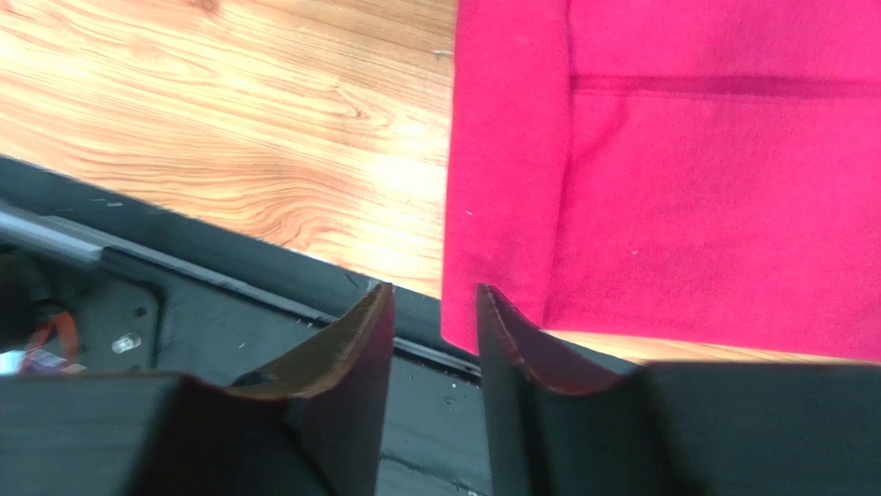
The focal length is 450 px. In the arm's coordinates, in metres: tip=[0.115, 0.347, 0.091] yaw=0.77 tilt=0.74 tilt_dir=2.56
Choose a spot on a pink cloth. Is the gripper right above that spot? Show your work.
Pink cloth: at (665, 191)
Going straight down, the gripper lands at: (461, 260)
Gap right in the image ≈ 0.090 m
Gap up in the image ≈ 0.033 m
Image right, in the arm's axes = (cos(yaw), sin(yaw)) = (cos(0.77), sin(0.77)) = (0.718, 0.696)
Image up, in the arm's axes = (-sin(yaw), cos(yaw)) = (-0.696, 0.718)
Move = gap right × image right + gap up × image up = 0.090 × (0.718, 0.696) + 0.033 × (-0.696, 0.718) = (0.042, 0.086) m
Target = tip + move = (0.115, 0.347) + (0.042, 0.086) = (0.157, 0.433) m
Length of the move = √(0.042² + 0.086²) = 0.096 m
Lined up (within 0.02 m)? 0.096 ≥ 0.02, so no
